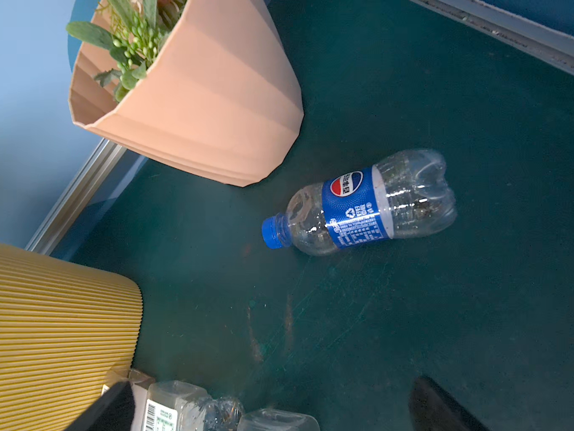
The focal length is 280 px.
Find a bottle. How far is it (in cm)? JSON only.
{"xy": [390, 201], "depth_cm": 20.1}
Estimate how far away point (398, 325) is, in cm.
22.9
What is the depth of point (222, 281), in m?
0.35
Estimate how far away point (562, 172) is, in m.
0.20
